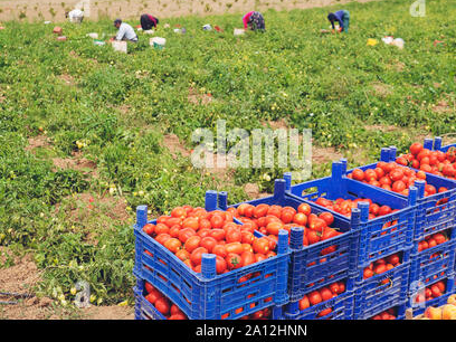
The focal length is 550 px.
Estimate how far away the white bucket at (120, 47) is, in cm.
1343.8
